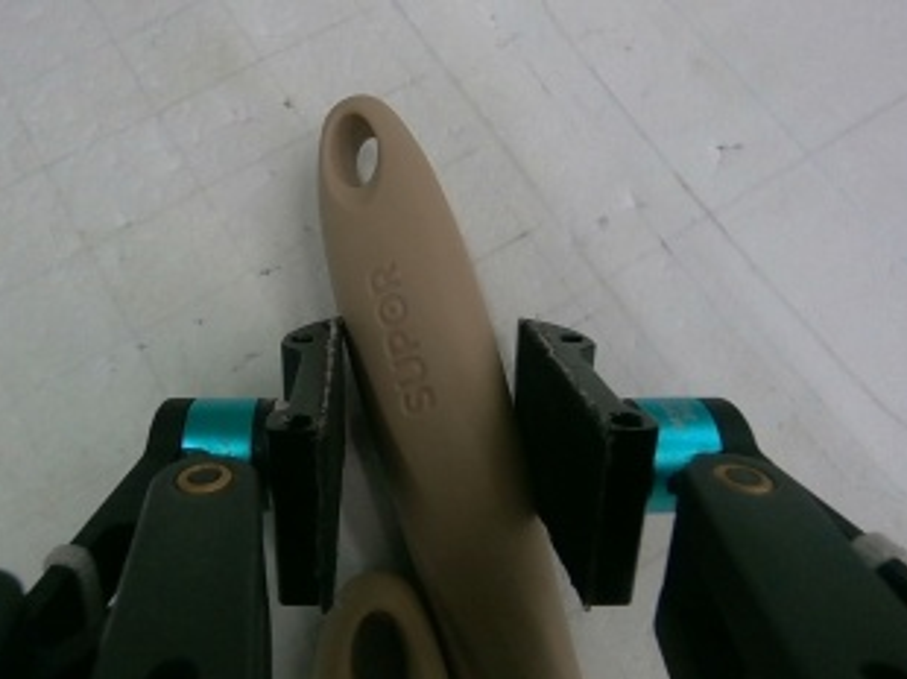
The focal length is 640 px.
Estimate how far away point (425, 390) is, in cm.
9.0
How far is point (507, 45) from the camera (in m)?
0.130
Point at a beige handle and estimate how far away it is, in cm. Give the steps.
Location: (411, 302)
Opposite edges: (372, 423), (505, 387)
Apparent size = sqrt((505 - 372)^2 + (423 - 387)^2) = 138 px
Real size ≈ 1.9 cm
Distance = focal length * real size / apparent size = 640 * 1.9 / 138 = 8.8 cm
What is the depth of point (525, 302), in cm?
11.5
